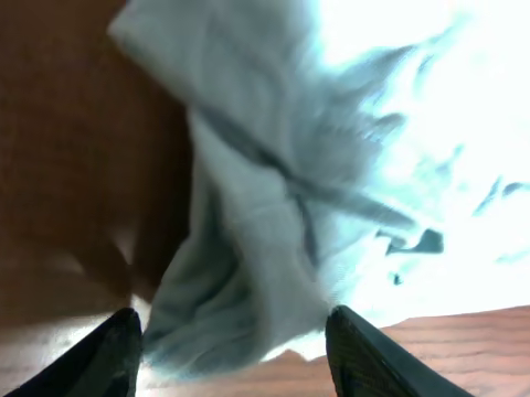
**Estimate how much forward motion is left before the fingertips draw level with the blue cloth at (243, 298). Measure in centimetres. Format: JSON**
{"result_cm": 1}

